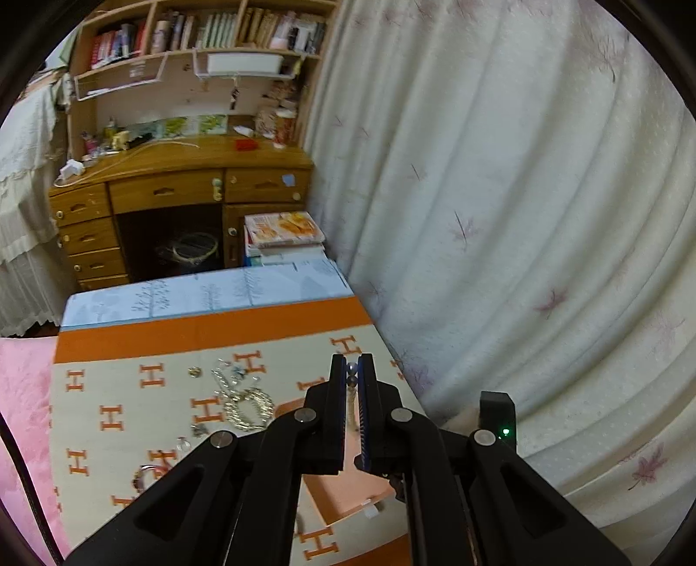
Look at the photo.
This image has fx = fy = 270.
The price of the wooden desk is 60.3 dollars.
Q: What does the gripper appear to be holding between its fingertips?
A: A piece of beaded jewelry
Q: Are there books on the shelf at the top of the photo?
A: Yes, there are
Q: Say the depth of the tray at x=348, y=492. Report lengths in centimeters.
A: 29.8 cm
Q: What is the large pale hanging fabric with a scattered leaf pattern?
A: A curtain
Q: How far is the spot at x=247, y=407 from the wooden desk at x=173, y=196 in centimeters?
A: 87.3 cm
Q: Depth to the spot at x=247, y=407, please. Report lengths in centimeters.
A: 35.6 cm
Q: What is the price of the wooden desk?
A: 60.3 dollars
